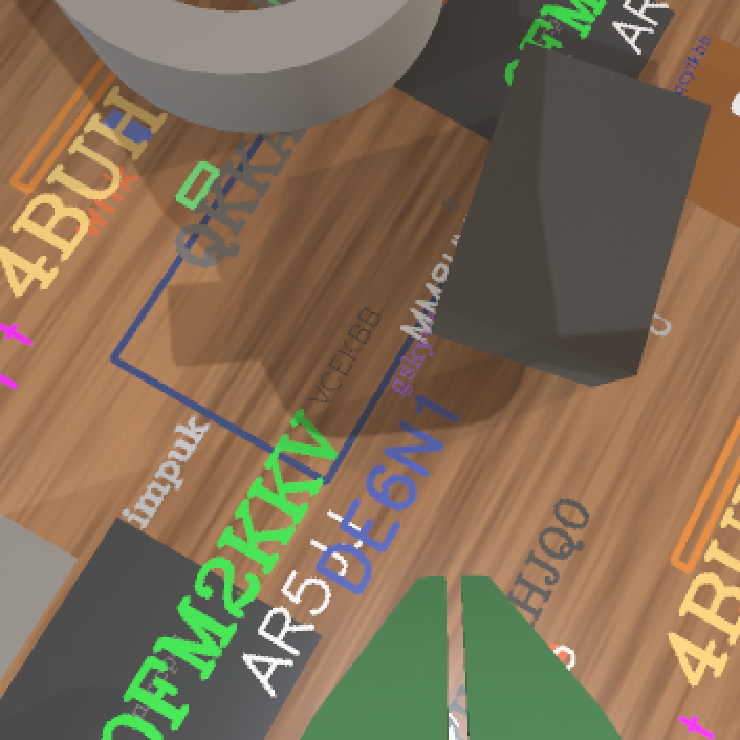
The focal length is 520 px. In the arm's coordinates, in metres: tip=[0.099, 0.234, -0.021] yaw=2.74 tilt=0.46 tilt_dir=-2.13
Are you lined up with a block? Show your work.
Block: pixel (573, 219)
Spot straight below the gripper: (441, 543)
Error right in the picture ≈ 0.031 m
Error up in the picture ≈ 0.076 m
Picture right, in the arm's axes = (cos(yaw), sin(yaw)) = (cos(2.74), sin(2.74)) = (-0.920, 0.391)
Picture up, in the arm's axes = (-sin(yaw), cos(yaw)) = (-0.391, -0.920)
Move = error right · picture right + error up · picture up = 0.031 · (-0.920, 0.391) + 0.076 · (-0.391, -0.920) = (-0.058, -0.058) m
Goal = tip + move = (0.099, 0.234) + (-0.058, -0.058) = (0.041, 0.176) m
Distance to move = √((-0.058)² + (-0.058)²) = 0.082 m
Lined up (within 0.02 m)? 0.082 ≥ 0.02, so no
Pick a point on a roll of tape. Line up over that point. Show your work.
Roll of tape: pixel (240, 51)
Spot straight below the gripper: (441, 543)
Error right in the picture ≈ -0.045 m
Error up in the picture ≈ 0.119 m
Picture right, in the arm's axes = (cos(yaw), sin(yaw)) = (cos(2.74), sin(2.74)) = (-0.920, 0.391)
Picture up, in the arm's axes = (-sin(yaw), cos(yaw)) = (-0.391, -0.920)
Move = error right · picture right + error up · picture up = -0.045 · (-0.920, 0.391) + 0.119 · (-0.391, -0.920) = (-0.005, -0.127) m
Goal = tip + move = (0.099, 0.234) + (-0.005, -0.127) = (0.094, 0.107) m
Distance to move = √((-0.005)² + (-0.127)²) = 0.127 m
Lined up before moving (within 0.02 m)? 0.127 ≥ 0.02, so no
